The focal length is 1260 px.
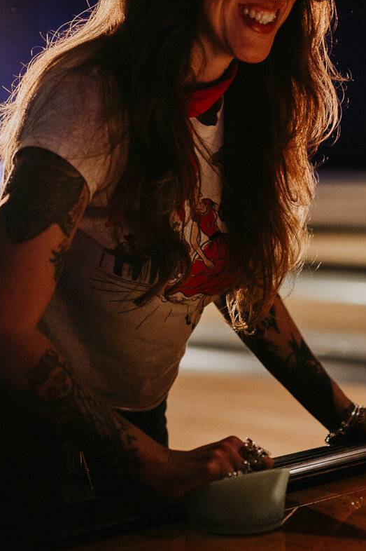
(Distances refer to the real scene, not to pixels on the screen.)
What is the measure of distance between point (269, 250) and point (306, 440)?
2.75m

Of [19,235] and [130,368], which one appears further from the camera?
[130,368]

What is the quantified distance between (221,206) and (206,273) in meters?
0.11

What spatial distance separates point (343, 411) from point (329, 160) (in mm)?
16730

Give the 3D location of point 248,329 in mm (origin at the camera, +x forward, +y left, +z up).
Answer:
(1948, -101, -83)

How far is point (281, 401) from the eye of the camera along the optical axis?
5189mm

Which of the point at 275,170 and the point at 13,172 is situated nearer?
the point at 13,172

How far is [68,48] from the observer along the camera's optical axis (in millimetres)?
1582

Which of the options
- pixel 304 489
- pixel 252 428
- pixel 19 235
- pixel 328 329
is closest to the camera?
pixel 19 235

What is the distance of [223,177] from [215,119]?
8 centimetres

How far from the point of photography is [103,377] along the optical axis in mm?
1689

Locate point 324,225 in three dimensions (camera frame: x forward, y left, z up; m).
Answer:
(12.12, -1.36, 0.48)

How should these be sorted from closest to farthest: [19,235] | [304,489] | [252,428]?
[19,235] < [304,489] < [252,428]

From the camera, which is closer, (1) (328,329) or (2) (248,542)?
(2) (248,542)

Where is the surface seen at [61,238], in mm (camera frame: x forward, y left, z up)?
(1425, 138, 42)

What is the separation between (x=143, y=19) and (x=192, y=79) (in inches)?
4.1

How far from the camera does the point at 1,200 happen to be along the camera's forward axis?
4.81 feet

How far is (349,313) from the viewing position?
24.5 ft

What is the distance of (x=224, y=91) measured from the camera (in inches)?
68.3

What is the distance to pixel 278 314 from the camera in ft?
6.45

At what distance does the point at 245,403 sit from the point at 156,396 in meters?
3.44

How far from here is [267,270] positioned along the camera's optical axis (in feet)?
5.91

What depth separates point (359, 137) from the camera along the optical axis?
17.5 meters
